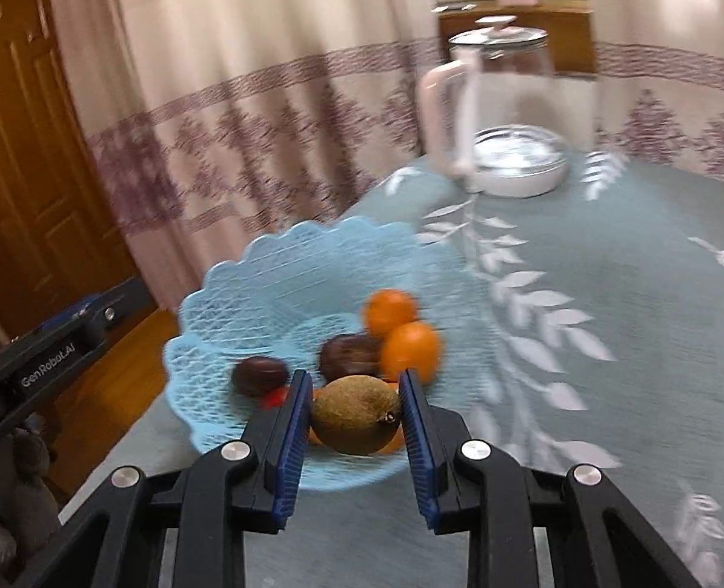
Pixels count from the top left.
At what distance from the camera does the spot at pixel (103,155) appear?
110.6 centimetres

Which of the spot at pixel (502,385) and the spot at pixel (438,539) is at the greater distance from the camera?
the spot at pixel (502,385)

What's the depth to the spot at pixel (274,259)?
30.4 centimetres

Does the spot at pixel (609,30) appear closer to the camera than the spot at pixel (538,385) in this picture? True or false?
false

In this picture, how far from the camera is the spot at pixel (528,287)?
28.9 centimetres

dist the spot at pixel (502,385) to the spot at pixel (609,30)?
48.3 centimetres

